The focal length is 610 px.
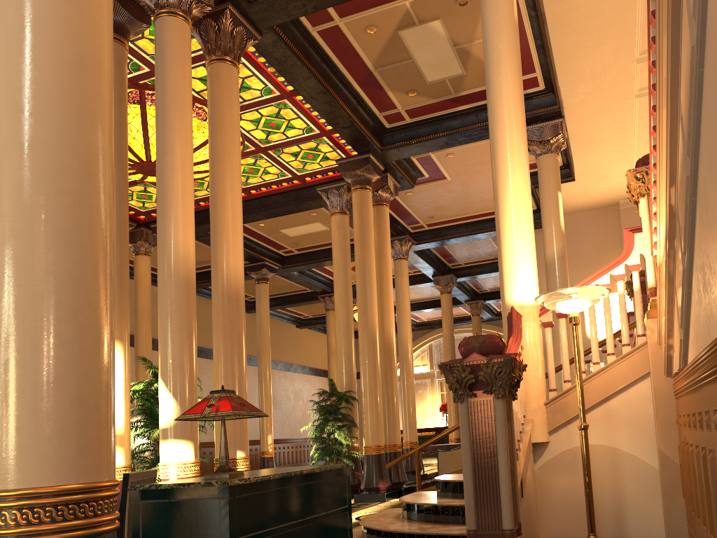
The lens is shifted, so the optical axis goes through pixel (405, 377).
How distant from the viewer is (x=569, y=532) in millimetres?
5315

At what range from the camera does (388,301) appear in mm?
11166

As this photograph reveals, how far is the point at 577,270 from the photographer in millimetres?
15048

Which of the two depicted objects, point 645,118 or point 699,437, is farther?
point 645,118

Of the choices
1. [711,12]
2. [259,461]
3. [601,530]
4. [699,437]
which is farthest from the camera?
[259,461]

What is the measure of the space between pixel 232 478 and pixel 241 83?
25.3 feet

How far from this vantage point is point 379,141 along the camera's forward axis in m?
10.2

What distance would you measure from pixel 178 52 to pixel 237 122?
977 millimetres

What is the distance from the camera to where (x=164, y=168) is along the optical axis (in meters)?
5.90

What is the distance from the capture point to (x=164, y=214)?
585cm

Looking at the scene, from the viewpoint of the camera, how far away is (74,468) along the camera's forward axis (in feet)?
5.48

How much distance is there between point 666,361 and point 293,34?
20.0 feet

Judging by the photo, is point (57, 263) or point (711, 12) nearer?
point (57, 263)

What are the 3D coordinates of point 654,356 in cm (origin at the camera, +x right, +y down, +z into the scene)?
(204, -18, 502)

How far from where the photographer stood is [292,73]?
8049 mm

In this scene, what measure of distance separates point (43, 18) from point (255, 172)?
406 inches

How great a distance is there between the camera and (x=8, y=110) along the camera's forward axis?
171 cm

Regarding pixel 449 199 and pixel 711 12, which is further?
pixel 449 199

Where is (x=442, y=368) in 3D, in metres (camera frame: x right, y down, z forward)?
(0.22, -0.06, 3.72)

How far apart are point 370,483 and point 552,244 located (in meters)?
4.80

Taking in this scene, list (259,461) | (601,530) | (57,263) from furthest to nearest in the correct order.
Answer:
(259,461), (601,530), (57,263)

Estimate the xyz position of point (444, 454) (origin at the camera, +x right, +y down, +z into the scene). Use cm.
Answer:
(88, 171, 1345)

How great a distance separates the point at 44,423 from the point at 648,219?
4.86 m
